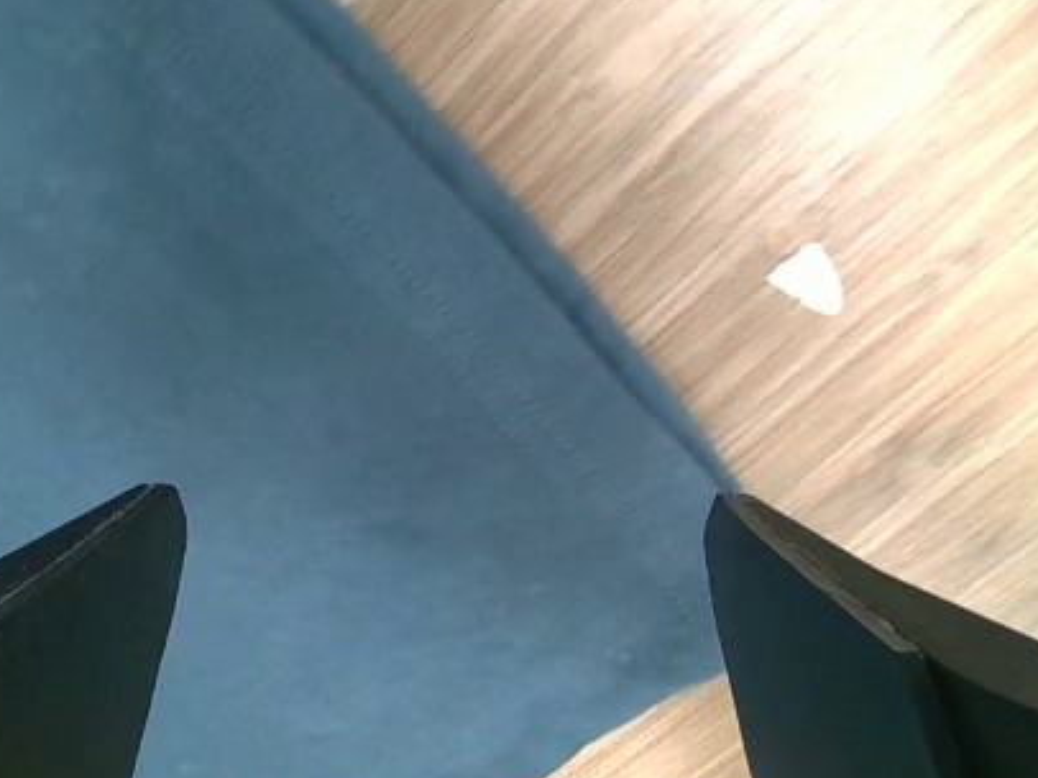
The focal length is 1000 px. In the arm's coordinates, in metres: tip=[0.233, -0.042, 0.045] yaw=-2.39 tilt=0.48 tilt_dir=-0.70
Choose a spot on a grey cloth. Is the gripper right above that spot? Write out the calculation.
Grey cloth: pixel (39, 206)
Going straight down, the gripper lands at: (453, 418)
Error right in the picture ≈ -0.070 m
Error up in the picture ≈ 0.039 m
Picture right, in the arm's axes = (cos(yaw), sin(yaw)) = (cos(-2.39), sin(-2.39)) = (-0.731, -0.683)
Picture up, in the arm's axes = (-sin(yaw), cos(yaw)) = (0.683, -0.731)
Move = error right · picture right + error up · picture up = -0.070 · (-0.731, -0.683) + 0.039 · (0.683, -0.731) = (0.078, 0.019) m
Target = tip + move = (0.233, -0.042) + (0.078, 0.019) = (0.311, -0.023) m
Length of the move = √(0.078² + 0.019²) = 0.080 m
Lined up (within 0.02 m)? 0.080 ≥ 0.02, so no
